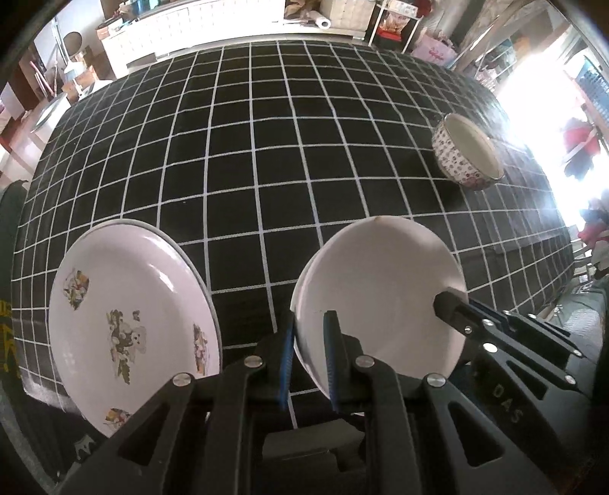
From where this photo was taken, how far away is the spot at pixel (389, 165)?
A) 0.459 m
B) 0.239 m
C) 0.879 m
B)

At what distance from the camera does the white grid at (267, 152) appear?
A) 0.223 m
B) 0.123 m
A)

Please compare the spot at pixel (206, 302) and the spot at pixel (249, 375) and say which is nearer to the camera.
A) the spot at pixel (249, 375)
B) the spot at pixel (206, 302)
A)

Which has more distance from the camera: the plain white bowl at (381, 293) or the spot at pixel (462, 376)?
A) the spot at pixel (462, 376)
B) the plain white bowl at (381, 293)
A)

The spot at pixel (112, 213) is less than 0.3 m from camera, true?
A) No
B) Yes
B)

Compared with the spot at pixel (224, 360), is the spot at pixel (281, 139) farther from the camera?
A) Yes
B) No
A)

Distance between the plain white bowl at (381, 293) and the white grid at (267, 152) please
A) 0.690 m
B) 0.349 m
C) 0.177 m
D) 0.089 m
C)

